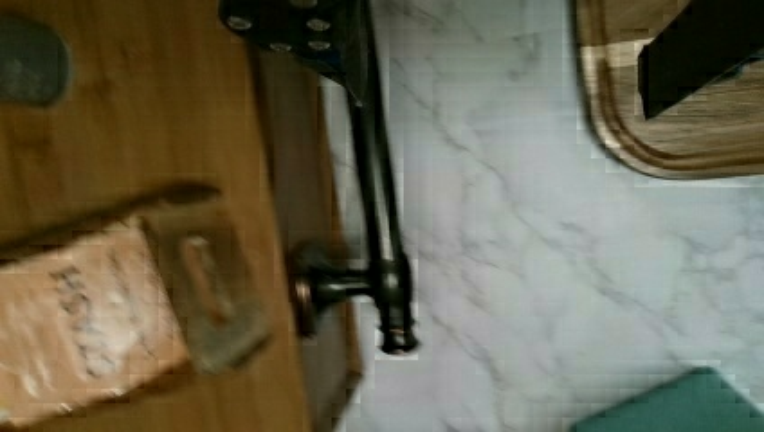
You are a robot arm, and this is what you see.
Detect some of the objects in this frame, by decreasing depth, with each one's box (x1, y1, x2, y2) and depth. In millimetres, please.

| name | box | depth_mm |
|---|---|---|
| wooden tray | [577, 0, 764, 178] | 342 |
| wooden drawer | [0, 0, 359, 432] | 275 |
| gray plastic object | [0, 16, 72, 106] | 258 |

